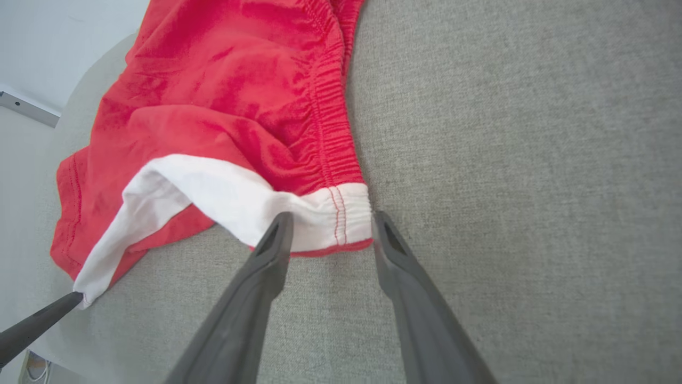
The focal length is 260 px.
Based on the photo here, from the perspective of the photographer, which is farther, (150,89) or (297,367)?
(150,89)

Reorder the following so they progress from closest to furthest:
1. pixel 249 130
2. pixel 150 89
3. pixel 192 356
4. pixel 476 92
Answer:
pixel 192 356 < pixel 476 92 < pixel 249 130 < pixel 150 89

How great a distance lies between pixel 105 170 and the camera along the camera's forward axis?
0.649 ft

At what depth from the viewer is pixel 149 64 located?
20.9 centimetres

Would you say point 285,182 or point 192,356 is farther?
point 285,182

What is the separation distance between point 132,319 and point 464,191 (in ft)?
0.761

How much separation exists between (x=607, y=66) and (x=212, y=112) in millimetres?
185

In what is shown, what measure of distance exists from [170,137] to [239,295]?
12.7 cm

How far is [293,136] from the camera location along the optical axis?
137mm

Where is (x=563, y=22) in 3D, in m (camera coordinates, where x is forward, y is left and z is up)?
(0.106, -0.096, 0.072)

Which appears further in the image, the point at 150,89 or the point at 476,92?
the point at 150,89

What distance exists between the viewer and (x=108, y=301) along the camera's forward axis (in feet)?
0.646

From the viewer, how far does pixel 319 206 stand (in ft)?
0.380

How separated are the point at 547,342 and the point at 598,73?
0.103 m

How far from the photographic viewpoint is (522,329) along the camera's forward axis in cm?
9.1

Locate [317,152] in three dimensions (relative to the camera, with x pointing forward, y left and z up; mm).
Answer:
(129, 11, 19)

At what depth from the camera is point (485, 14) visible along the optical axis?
0.122 m

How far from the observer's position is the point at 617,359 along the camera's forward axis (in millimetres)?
79

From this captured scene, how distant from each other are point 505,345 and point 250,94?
0.171 metres

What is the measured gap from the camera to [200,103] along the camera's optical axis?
177 millimetres

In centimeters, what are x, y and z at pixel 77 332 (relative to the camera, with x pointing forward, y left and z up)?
(21.7, 23.0, -12.4)

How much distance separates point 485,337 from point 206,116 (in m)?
0.170

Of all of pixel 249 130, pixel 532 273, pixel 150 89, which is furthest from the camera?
pixel 150 89
